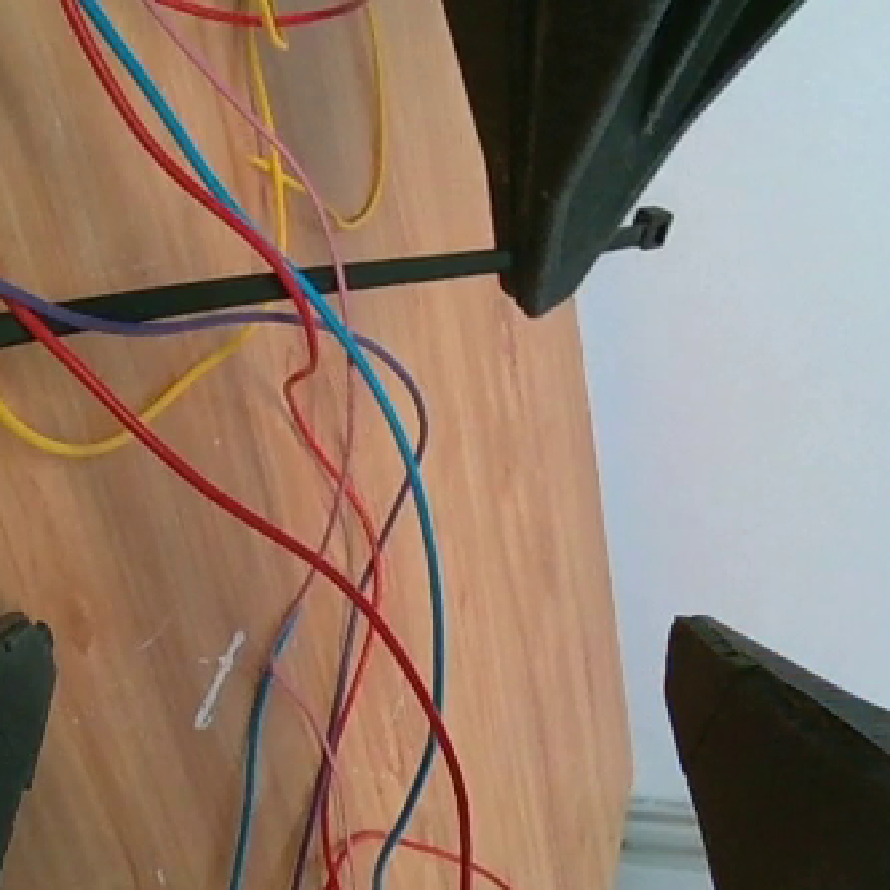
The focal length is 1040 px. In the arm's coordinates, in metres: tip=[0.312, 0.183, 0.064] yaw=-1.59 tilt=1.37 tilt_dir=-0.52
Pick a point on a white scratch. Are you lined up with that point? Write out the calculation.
White scratch: at (228, 656)
Going straight down, the gripper lands at: (57, 641)
Offset right in the picture ≈ 0.055 m
Offset up in the picture ≈ -0.002 m
Picture right, in the arm's axes = (cos(yaw), sin(yaw)) = (cos(-1.59), sin(-1.59)) = (-0.019, -1.000)
Picture up, in the arm's axes = (-sin(yaw), cos(yaw)) = (1.000, -0.019)
Move = offset right × picture right + offset up × picture up = 0.055 × (-0.019, -1.000) + (-0.002) × (1.000, -0.019) = (-0.003, -0.055) m
Goal = tip + move = (0.312, 0.183) + (-0.003, -0.055) = (0.309, 0.128) m
Length of the move = √((-0.003)² + (-0.055)²) = 0.055 m
Lined up (within 0.02 m)? 0.055 ≥ 0.02, so no
